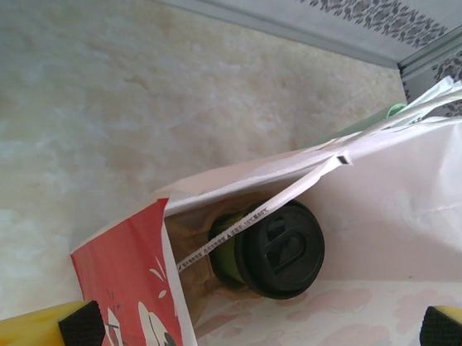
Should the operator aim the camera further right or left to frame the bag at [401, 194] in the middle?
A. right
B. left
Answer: A.
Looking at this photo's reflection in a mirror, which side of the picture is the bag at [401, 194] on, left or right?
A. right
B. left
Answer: B.
